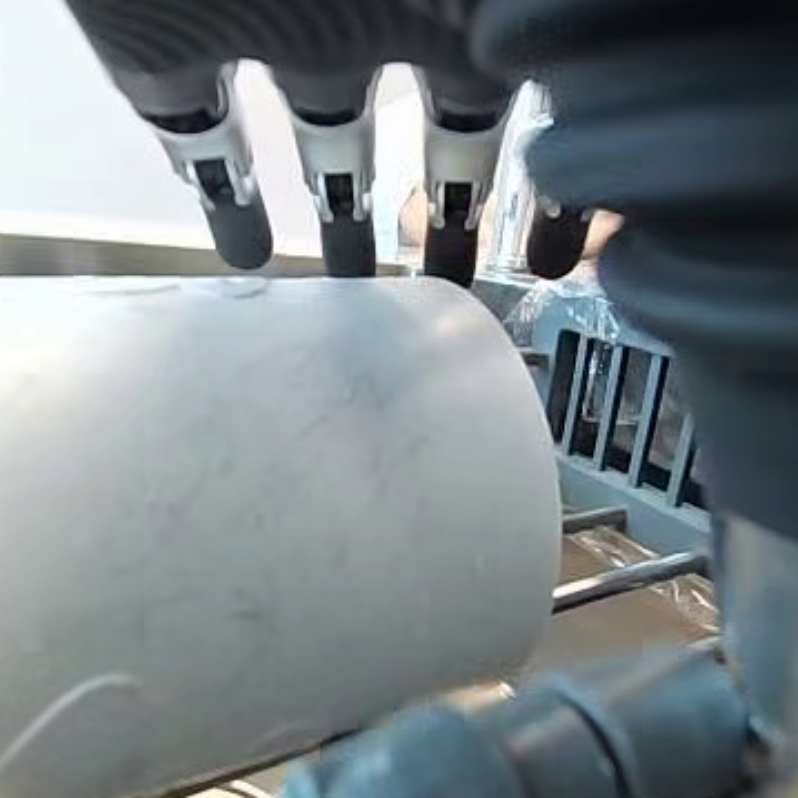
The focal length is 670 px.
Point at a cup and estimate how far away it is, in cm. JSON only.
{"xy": [98, 541], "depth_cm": 7.6}
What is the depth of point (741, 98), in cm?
5.2
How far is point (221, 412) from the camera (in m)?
0.09
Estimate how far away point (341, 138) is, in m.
0.13
